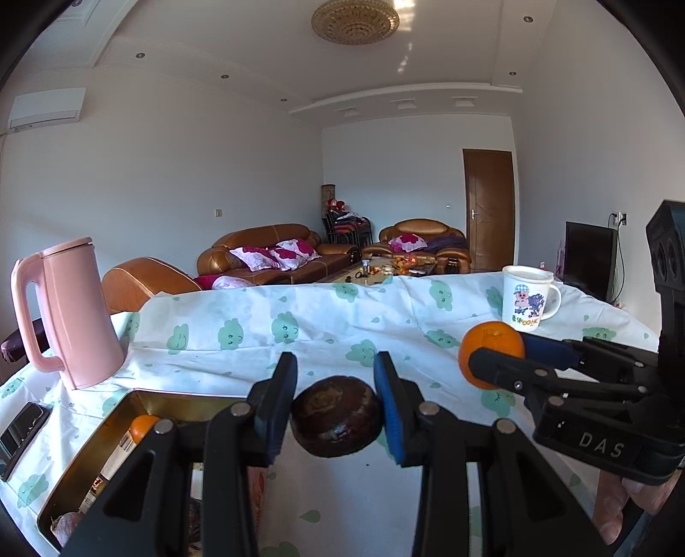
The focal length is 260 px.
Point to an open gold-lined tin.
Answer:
(107, 433)

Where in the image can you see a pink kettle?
[71, 312]

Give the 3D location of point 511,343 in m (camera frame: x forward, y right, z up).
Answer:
(0.132, 0.108, -0.031)

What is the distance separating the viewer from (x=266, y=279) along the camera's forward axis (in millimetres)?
2265

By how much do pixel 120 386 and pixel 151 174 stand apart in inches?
100.69

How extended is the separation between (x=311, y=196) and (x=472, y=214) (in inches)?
110.26

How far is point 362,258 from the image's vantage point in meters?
3.607

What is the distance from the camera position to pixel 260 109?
9.844 ft

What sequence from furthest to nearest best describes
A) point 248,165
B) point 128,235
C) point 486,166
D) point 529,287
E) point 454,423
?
point 486,166
point 248,165
point 128,235
point 529,287
point 454,423

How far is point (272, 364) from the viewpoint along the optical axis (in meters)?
0.332

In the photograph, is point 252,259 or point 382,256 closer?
point 252,259

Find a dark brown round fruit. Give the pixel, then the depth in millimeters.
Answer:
[336,421], 87 millimeters

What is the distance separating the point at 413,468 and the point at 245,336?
0.320 metres

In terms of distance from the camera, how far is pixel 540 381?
0.280 feet

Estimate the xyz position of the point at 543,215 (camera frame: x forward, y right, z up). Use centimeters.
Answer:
(251.3, 273.5, 101.6)

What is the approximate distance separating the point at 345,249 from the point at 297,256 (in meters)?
0.917

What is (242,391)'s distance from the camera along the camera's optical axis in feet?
0.874

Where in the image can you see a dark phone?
(21,433)

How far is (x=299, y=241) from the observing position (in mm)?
3316

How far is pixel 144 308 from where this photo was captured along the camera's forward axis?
0.394 meters

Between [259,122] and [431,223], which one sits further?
[431,223]
